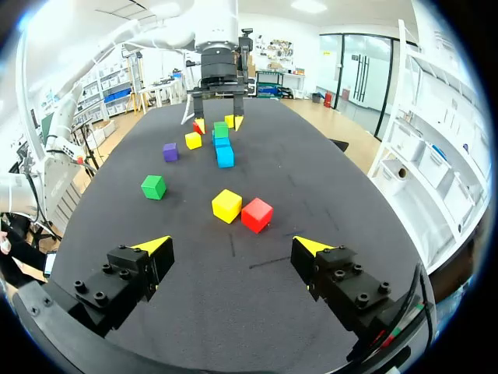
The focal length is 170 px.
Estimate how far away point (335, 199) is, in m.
0.262
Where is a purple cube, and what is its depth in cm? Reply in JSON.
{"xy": [170, 149], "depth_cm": 32.8}
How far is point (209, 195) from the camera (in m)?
0.269
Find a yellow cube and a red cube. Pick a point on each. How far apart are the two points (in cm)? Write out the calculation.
Yellow cube: at (227, 204), depth ~ 21.5 cm
Red cube: at (257, 213), depth ~ 20.3 cm
Offset across the image ~ 3.9 cm
Depth offset = 21.5 - 20.3 = 1.2 cm
Distance = sqrt(offset across the image**2 + depth offset**2) = sqrt(3.9**2 + 1.2**2) = 4.1 cm
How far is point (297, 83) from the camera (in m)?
4.307
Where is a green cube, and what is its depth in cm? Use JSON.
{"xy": [152, 186], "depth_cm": 24.0}
